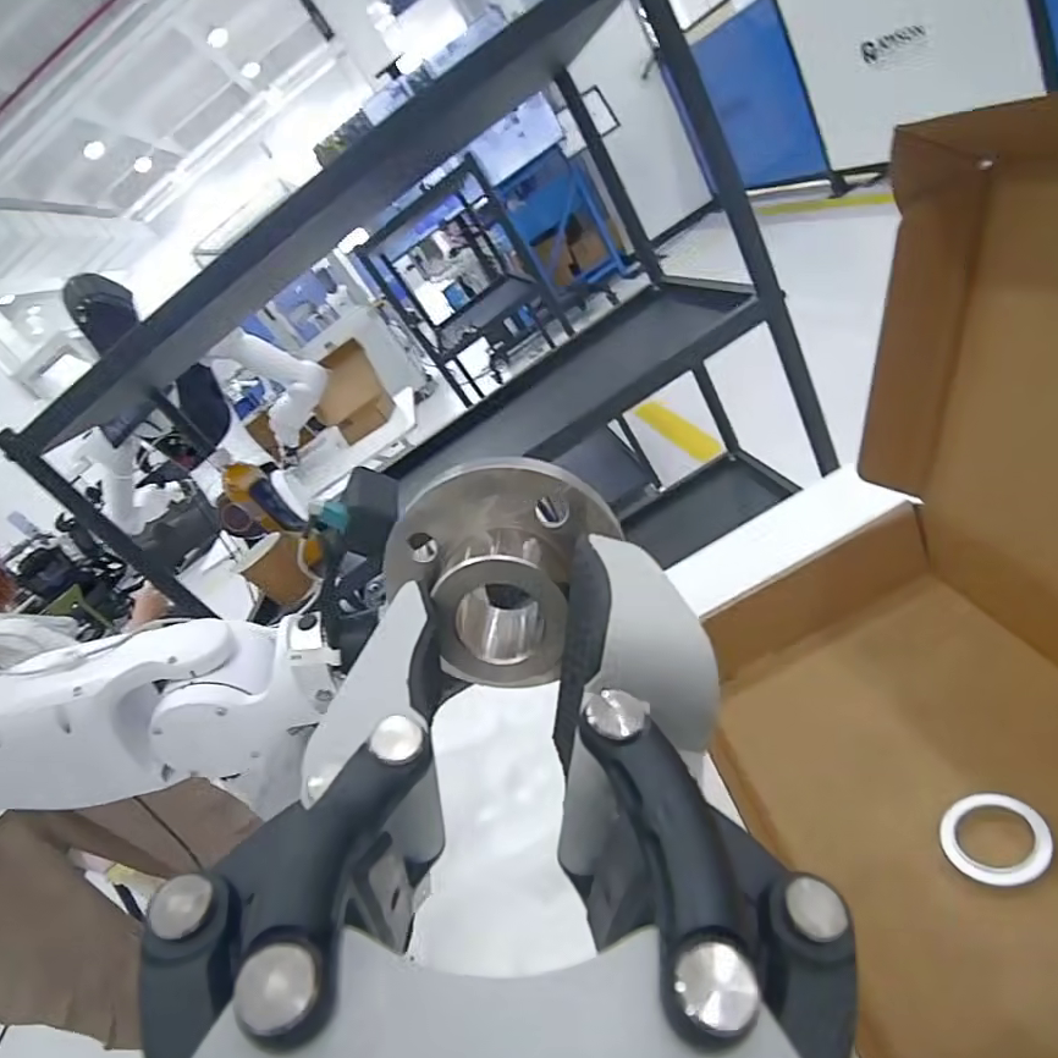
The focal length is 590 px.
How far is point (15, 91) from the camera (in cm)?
308.5
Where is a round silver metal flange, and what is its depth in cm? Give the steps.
Location: (1001, 876)
Endpoints: (996, 793), (996, 886)
Apparent size = 886 − 793 = 93 px
Actual size ≈ 4.7 cm
Depth = focal length × actual size / apparent size = 590 × 4.7 / 93 = 29.8 cm
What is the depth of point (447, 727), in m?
0.586
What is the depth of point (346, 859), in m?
0.070
